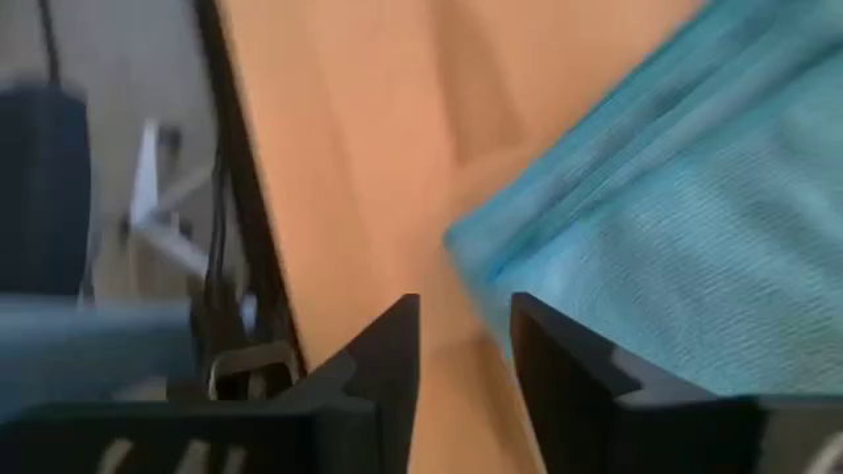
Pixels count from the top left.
- What's the left-right and up-down distance between where the gripper is pointing and the blue towel located at 663,228?
A. 7.5 centimeters left / 0.5 centimeters up
B. 7.5 centimeters right / 0.5 centimeters up
- B. 7.5 centimeters right / 0.5 centimeters up
- From this vantage point, how far off is the blue towel located at 663,228?
A. 15.5 centimeters
B. 9.3 centimeters
- A. 15.5 centimeters
